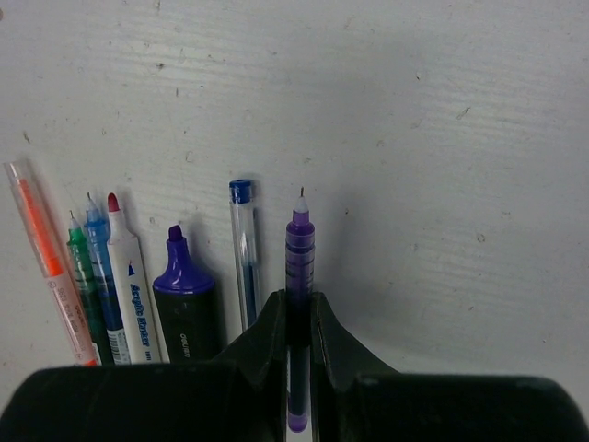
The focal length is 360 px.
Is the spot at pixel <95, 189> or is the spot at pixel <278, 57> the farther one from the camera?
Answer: the spot at pixel <95, 189>
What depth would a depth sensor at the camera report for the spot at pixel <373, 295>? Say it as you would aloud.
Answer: fifteen centimetres
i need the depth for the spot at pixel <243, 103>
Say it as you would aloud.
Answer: thirteen centimetres
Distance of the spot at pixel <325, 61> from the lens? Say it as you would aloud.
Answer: twelve centimetres
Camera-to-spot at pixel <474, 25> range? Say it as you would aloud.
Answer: eleven centimetres
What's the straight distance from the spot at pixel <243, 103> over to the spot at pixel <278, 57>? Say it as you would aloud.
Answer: two centimetres
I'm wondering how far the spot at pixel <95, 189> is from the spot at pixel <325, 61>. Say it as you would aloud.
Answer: eleven centimetres
